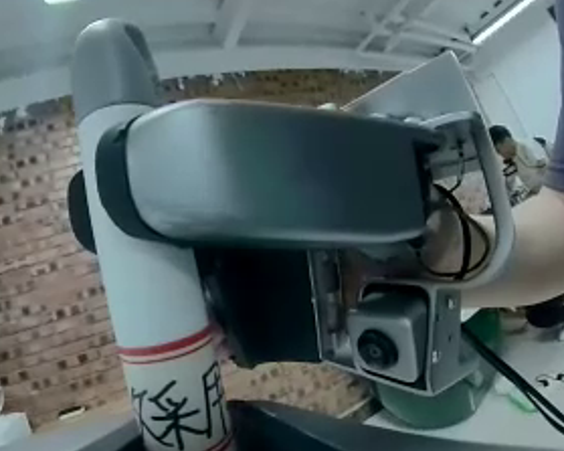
**Question:** please estimate depth for the point at [13, 73]
(a) 5.4 meters
(b) 1.3 meters
(c) 2.6 meters
(d) 0.6 meters
**Answer:** (b)

**Question:** Tell me the distance from the viewpoint to the point at [11, 65].
(a) 0.3 meters
(b) 1.3 meters
(c) 0.6 meters
(d) 2.7 meters
**Answer:** (b)

**Question:** Depth estimate for the point at [257, 75], please.
(a) 2.1 meters
(b) 4.0 meters
**Answer:** (a)

